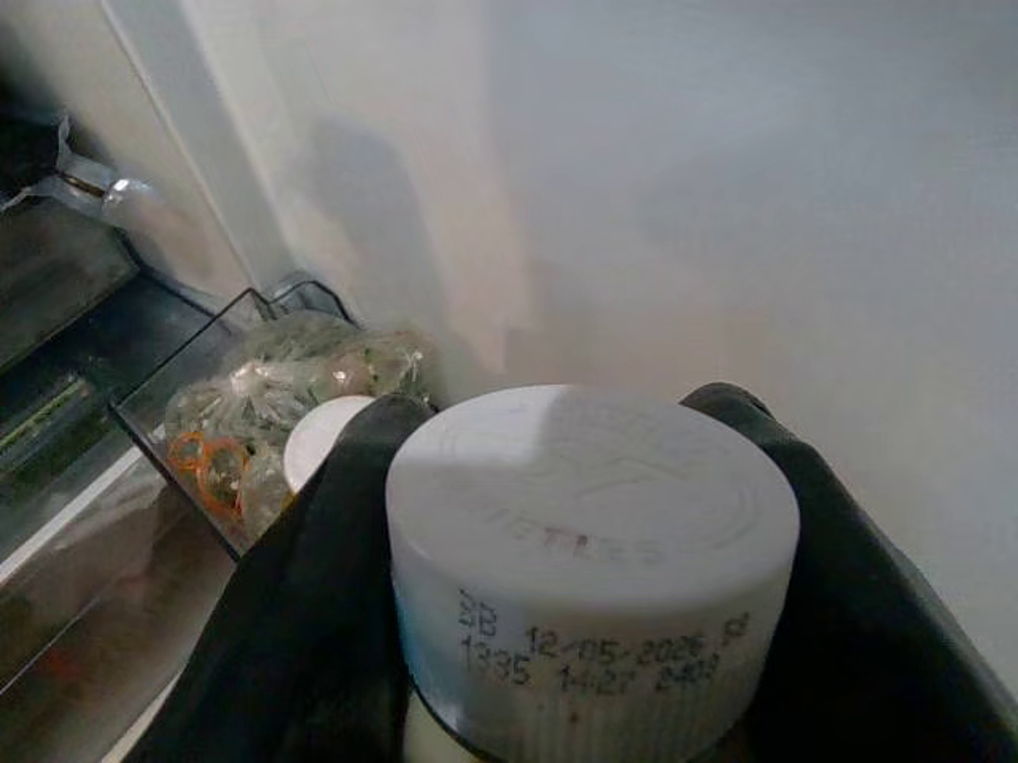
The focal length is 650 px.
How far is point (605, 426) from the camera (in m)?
0.073
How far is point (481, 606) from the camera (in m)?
0.054
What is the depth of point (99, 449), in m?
0.443
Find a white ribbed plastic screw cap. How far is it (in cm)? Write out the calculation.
Location: (592, 539)
Edge pixels: (393, 574), (788, 574)
Apparent size = 788 - 393 = 395 px
Physical size ~ 3.6 cm
Depth = focal length * physical size / apparent size = 650 * 3.6 / 395 = 5.9 cm
